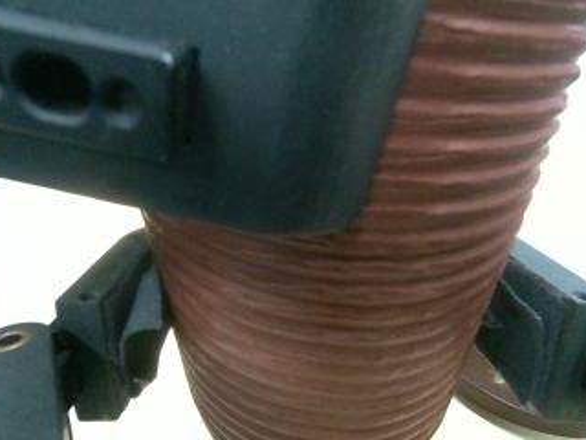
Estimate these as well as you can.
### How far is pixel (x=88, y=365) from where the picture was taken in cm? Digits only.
6.4

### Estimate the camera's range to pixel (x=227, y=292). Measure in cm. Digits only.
6.0

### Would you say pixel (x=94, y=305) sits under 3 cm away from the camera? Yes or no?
no

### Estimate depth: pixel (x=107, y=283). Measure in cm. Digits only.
6.8

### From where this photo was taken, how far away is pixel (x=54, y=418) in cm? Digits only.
4.7

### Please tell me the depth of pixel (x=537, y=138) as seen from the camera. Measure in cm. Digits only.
5.3

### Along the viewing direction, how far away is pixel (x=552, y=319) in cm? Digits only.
6.7

